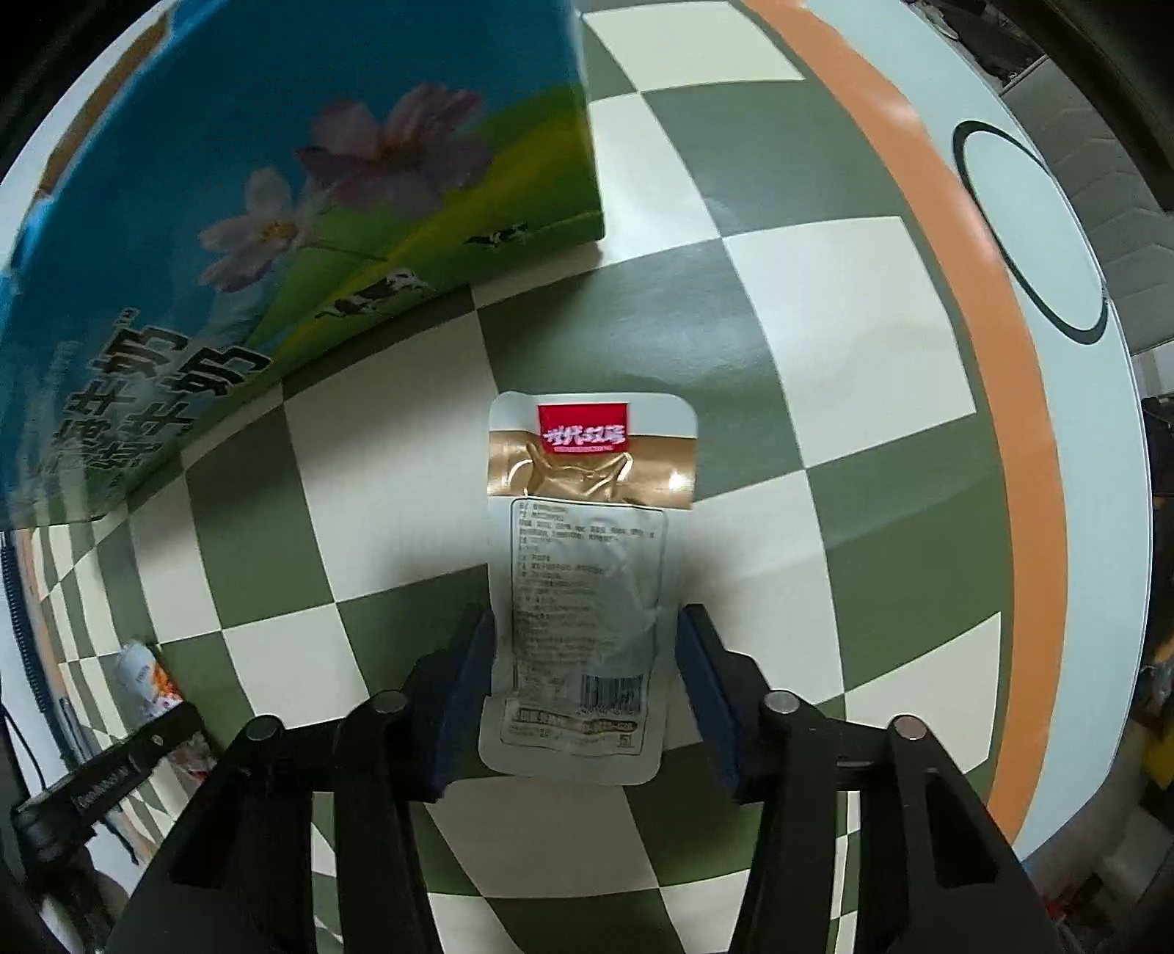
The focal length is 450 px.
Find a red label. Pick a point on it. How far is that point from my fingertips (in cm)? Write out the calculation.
Where the fingertips would meet: at (586, 623), depth ≈ 12.9 cm
Red label: at (572, 428), depth ≈ 11.5 cm
Ahead = object depth − fingertip depth = 11.5 − 12.9 = -1.4 cm
Right of the fingertips ≈ -0.4 cm
Down from the fingertips ≈ -5.4 cm
Total distance = √(ahead² + right² + down²) = √((-1.4)² + (-0.4)² + (-5.4)²) = 5.6 cm
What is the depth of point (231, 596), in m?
0.133
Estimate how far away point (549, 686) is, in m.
0.118
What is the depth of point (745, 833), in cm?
11.4
